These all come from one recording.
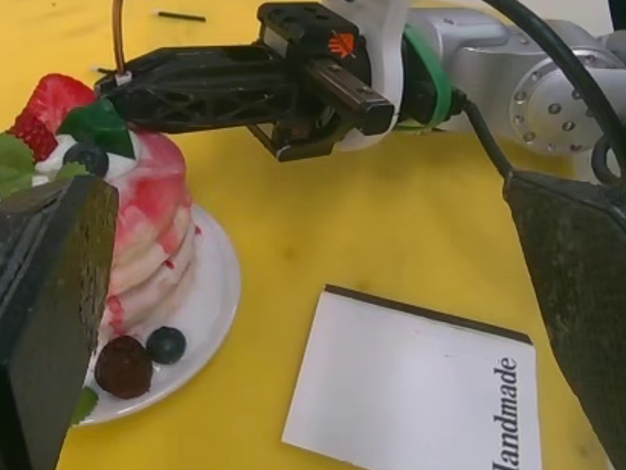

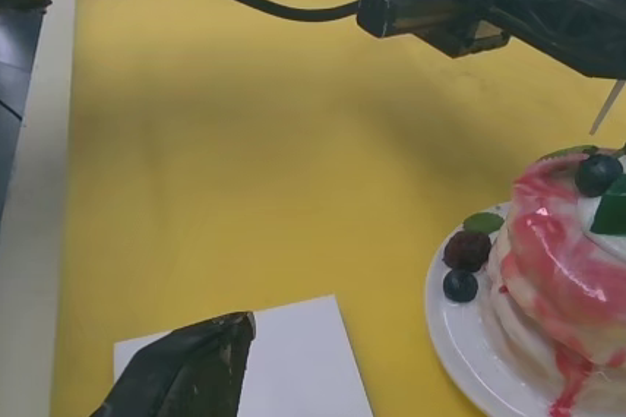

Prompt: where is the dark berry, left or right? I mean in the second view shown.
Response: Right.

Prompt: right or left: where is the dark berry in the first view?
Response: Left.

